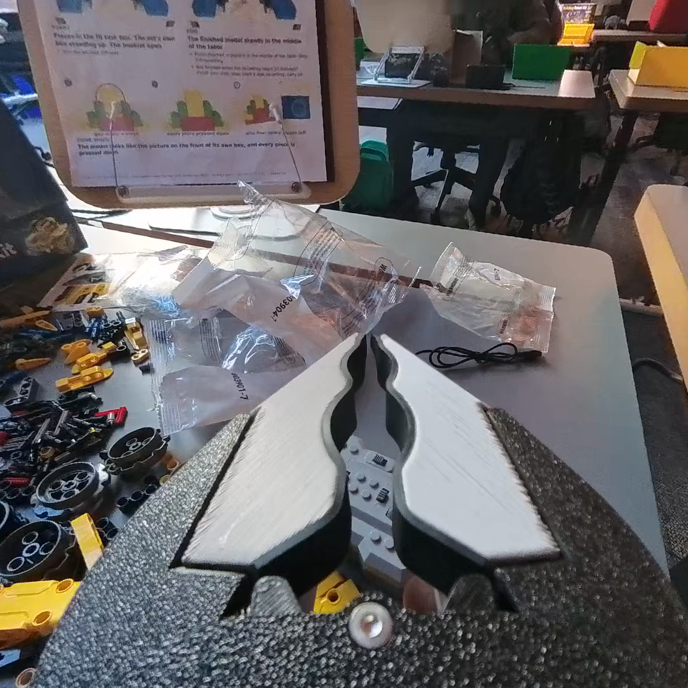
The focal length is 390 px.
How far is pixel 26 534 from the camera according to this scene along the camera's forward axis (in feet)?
0.726

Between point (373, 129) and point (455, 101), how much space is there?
7.095 feet

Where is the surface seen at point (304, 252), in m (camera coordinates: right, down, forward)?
(-0.029, -0.071, 0.320)

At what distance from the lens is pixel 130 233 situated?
574mm

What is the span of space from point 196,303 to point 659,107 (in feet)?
5.007

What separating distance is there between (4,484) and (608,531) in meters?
0.327

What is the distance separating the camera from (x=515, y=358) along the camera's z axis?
32.6cm

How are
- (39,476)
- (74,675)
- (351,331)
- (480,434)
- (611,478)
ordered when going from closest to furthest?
(74,675) < (480,434) < (611,478) < (39,476) < (351,331)

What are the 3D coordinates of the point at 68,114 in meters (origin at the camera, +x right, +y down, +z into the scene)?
(-0.293, -0.244, 0.470)

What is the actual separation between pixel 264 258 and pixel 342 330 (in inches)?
3.27

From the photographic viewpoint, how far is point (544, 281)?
17.05 inches

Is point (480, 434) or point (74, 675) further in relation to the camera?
point (480, 434)

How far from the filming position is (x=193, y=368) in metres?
0.287

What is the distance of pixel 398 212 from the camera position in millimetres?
2280

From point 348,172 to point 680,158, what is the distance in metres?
3.754

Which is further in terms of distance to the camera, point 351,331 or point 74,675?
point 351,331

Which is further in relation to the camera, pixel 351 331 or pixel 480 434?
pixel 351 331

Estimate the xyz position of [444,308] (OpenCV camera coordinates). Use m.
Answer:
(0.098, -0.032, 0.367)

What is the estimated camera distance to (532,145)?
64.87 inches

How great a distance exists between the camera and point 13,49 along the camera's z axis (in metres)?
3.077

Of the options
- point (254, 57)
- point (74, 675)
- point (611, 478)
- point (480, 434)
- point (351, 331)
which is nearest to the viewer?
point (74, 675)

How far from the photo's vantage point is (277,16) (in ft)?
1.512

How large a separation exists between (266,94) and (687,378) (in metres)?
0.491
